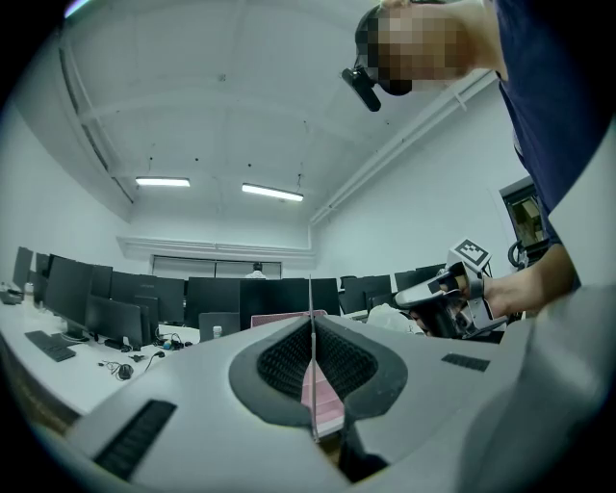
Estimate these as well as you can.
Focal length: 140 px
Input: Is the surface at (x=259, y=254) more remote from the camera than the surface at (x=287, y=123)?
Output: Yes.
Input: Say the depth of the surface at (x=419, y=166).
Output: Approx. 1.64 m.
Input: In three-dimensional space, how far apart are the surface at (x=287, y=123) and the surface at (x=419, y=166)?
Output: Approx. 2.02 m.
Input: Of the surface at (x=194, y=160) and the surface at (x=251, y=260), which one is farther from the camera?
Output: The surface at (x=251, y=260).
